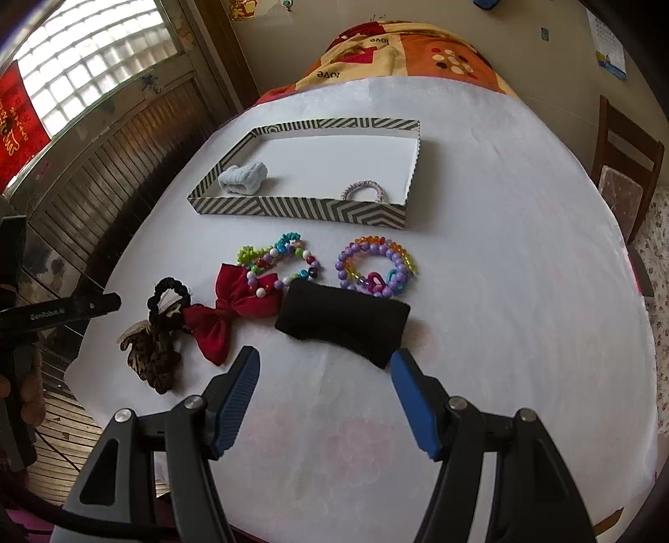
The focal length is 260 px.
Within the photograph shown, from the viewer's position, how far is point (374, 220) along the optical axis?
26.9 centimetres

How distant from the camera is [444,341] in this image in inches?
7.77

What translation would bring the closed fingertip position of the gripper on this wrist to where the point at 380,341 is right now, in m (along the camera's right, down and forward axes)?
(0.044, 0.007, 0.063)

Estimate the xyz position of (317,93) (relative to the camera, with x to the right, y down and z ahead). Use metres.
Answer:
(-0.013, -0.421, 0.447)

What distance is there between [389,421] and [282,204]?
25.5cm

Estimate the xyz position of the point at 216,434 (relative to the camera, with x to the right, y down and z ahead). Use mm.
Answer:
(-32, 46, 64)

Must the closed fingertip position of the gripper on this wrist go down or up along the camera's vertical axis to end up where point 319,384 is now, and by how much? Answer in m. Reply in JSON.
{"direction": "down", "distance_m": 0.047}

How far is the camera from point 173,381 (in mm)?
232

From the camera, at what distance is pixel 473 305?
0.206 meters

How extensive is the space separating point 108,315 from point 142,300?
101mm

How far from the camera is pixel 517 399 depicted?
0.154 metres

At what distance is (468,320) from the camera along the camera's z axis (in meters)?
0.200

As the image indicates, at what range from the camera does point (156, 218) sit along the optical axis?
423 mm

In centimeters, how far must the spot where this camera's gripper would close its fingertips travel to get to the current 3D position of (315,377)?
8.9

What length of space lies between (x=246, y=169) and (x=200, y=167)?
0.232 m

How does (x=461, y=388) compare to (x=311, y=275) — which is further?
(x=311, y=275)

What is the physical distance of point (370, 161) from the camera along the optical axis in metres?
0.345

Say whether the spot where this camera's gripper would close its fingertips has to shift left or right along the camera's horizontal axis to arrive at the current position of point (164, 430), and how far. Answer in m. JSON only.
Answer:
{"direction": "left", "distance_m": 0.053}

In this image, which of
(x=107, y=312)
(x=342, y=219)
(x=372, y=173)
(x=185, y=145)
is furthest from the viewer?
(x=185, y=145)

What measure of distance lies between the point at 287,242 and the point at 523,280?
26.1 centimetres

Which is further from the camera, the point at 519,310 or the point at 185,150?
the point at 185,150

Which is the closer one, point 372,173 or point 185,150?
point 372,173

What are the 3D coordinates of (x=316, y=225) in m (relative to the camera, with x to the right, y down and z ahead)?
(-0.007, -0.070, 0.297)

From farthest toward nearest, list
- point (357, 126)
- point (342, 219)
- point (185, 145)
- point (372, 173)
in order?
point (185, 145)
point (357, 126)
point (372, 173)
point (342, 219)

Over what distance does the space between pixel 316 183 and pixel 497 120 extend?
0.385m

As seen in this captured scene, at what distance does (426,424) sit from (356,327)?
0.131 m

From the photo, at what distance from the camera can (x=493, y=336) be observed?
18.7 centimetres
